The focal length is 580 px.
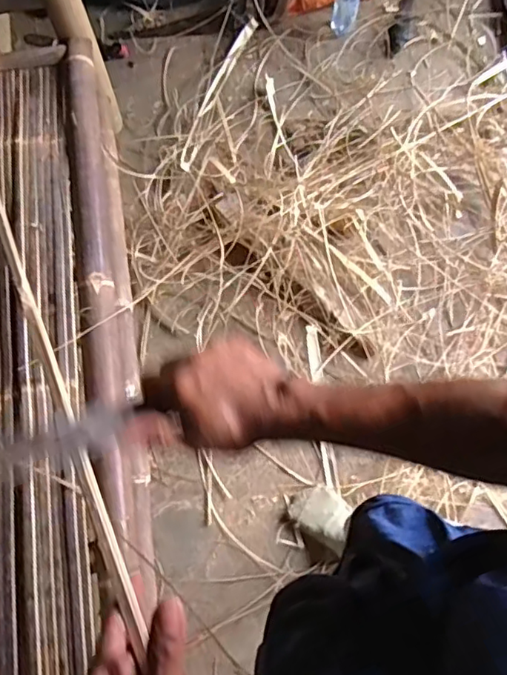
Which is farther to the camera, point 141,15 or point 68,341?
point 141,15

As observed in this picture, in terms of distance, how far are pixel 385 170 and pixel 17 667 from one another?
128.7cm

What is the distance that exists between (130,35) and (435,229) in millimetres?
1001

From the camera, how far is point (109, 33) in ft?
5.32

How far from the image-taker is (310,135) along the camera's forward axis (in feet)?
5.04

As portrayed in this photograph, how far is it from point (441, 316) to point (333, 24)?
2.909 ft

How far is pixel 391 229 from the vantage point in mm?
1438

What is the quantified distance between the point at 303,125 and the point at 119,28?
61.2 cm

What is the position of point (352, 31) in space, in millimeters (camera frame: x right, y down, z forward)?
(281, -869, 1608)

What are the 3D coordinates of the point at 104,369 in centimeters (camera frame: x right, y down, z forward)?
(-27.6, 5.9, 107.3)

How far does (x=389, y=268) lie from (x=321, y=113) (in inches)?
18.79

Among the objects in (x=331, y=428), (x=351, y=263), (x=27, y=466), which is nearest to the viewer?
(x=331, y=428)

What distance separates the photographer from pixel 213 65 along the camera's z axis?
5.299ft

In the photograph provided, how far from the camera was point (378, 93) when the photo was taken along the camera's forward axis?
1552mm

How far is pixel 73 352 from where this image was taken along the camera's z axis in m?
1.06

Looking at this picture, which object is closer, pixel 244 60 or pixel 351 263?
pixel 351 263

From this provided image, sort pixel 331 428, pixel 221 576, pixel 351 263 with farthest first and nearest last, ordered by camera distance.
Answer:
1. pixel 351 263
2. pixel 221 576
3. pixel 331 428

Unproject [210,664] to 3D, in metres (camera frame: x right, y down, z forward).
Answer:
(-0.086, 0.661, 1.193)

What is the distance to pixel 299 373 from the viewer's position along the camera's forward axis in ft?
4.52

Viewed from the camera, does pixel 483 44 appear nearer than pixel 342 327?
No

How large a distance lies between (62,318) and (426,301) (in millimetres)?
854

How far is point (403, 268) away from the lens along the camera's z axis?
142.3cm

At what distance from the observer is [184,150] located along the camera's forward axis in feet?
4.95
